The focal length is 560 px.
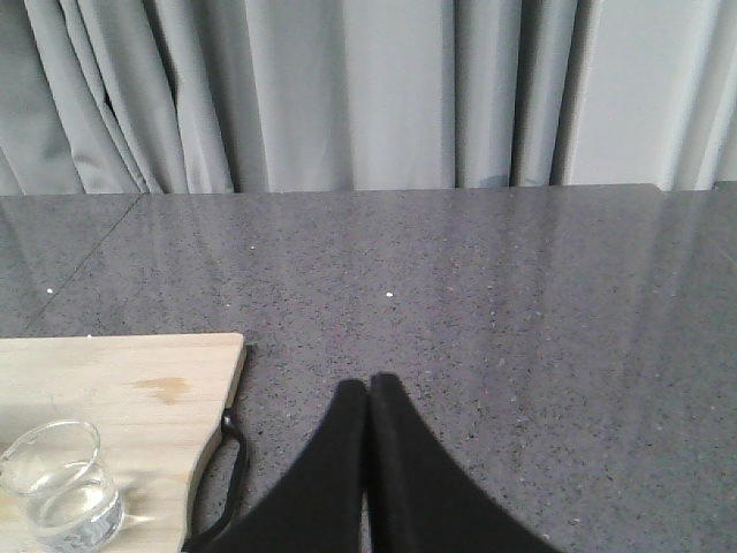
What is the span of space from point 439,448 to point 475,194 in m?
0.663

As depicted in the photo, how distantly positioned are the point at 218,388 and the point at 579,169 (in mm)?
537

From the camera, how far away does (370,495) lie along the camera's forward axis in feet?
0.324

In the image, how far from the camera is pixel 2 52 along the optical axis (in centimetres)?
66.9

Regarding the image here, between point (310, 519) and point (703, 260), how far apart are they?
60.7cm

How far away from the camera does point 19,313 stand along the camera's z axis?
531 mm

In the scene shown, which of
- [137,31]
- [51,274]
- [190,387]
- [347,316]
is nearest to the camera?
[190,387]

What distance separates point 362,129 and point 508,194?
204 mm

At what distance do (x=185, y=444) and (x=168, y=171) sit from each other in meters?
0.473

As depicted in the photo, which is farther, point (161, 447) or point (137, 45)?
point (137, 45)

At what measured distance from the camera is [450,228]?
649 millimetres

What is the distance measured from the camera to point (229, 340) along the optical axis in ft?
1.508

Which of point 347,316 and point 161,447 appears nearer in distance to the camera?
point 161,447

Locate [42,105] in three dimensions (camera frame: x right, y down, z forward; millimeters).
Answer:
(-413, -199, 711)

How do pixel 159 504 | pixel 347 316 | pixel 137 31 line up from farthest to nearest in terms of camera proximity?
pixel 137 31 > pixel 347 316 > pixel 159 504

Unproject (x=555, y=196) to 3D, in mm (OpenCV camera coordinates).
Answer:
(230, -85, 711)

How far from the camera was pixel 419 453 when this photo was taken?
8.3 centimetres

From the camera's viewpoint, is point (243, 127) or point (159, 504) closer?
point (159, 504)

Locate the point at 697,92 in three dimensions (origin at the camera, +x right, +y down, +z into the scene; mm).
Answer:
(375, -199, 659)

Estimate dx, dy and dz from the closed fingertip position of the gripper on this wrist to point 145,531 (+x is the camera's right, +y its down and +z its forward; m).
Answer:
(-0.128, 0.118, 0.202)

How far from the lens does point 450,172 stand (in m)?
0.737

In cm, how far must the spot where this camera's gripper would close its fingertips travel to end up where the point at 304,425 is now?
30.2

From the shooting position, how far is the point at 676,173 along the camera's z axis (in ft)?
2.330

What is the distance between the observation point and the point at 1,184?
2.487ft

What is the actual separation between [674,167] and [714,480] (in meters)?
0.464

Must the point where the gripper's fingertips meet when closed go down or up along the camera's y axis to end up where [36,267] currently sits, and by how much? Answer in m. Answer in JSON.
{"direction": "up", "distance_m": 0.028}

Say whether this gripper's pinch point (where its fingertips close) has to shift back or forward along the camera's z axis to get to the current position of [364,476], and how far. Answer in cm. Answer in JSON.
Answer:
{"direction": "back", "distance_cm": 2.2}
